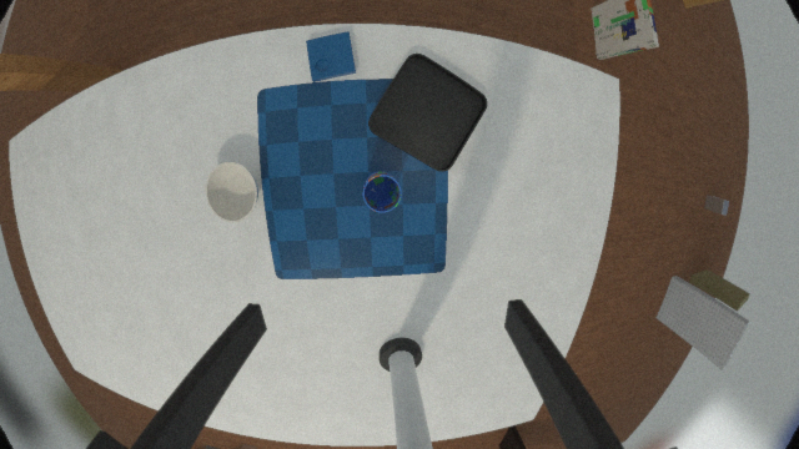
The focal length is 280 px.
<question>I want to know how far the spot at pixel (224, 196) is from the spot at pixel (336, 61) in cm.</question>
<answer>28.6</answer>
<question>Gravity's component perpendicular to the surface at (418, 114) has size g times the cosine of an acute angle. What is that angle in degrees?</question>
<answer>0</answer>
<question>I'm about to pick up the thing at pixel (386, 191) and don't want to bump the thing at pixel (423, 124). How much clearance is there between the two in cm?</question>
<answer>4.2</answer>
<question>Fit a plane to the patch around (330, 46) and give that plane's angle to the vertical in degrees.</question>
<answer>90</answer>
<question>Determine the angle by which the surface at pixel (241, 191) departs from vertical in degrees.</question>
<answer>90</answer>
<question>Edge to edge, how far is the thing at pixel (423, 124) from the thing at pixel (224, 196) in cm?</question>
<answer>19.2</answer>
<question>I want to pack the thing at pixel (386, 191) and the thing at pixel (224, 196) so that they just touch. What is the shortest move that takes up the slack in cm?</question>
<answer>16.5</answer>
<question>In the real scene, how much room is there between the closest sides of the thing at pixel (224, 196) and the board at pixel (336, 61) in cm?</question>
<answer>16.6</answer>
